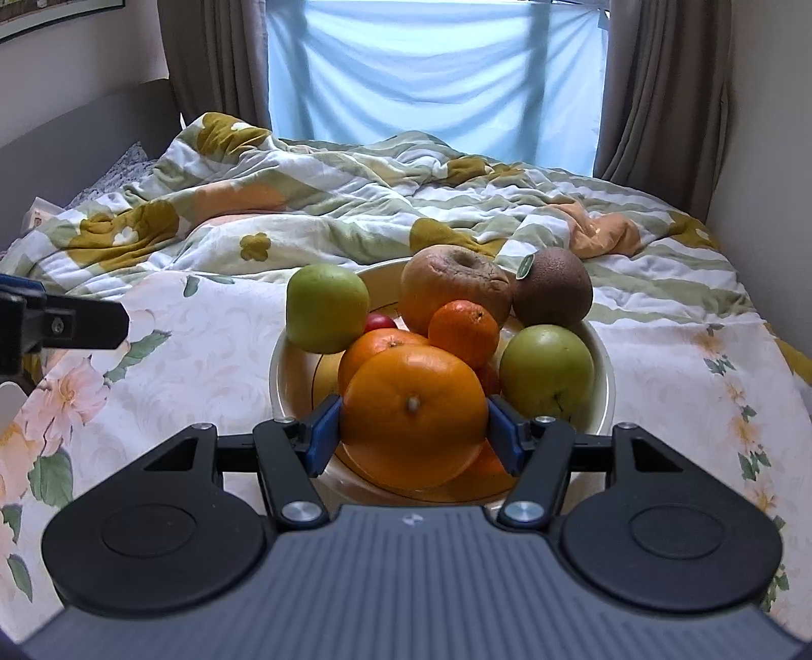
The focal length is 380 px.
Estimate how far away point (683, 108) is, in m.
0.858
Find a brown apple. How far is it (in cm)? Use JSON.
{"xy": [444, 273], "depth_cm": 20.8}
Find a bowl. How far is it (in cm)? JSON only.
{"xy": [303, 379], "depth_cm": 21.1}
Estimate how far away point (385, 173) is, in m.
0.929
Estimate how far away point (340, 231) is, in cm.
67.8
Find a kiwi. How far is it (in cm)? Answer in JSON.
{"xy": [553, 292], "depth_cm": 20.8}
